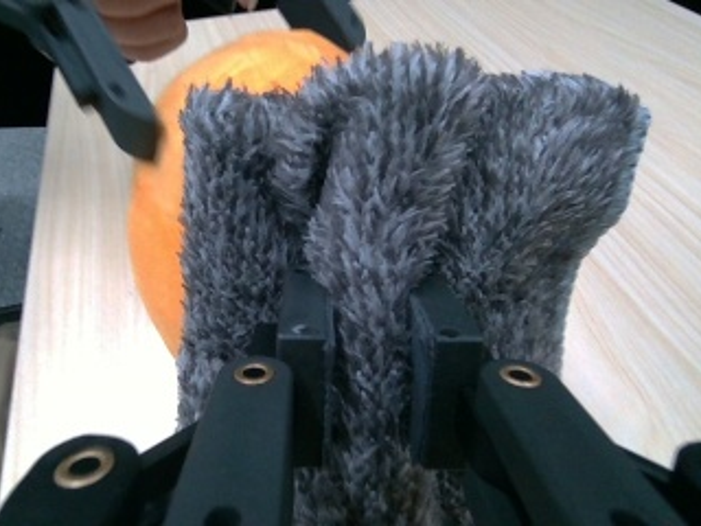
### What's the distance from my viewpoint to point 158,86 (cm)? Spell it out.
thirty-seven centimetres

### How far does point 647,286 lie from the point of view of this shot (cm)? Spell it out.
twenty-five centimetres

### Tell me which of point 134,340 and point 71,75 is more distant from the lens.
point 134,340

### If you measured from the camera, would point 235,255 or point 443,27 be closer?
point 235,255

